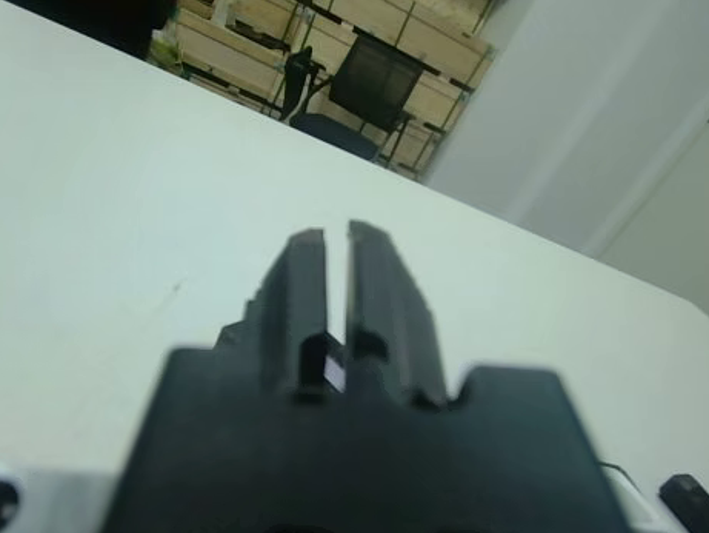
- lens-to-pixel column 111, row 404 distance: 0.6 ft.
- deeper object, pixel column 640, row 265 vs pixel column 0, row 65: Pixel column 640, row 265.
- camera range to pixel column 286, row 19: 10.1 ft.
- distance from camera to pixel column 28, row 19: 1.8 ft.
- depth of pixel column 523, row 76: 9.9 ft.
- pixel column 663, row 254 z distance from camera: 10.0 ft.
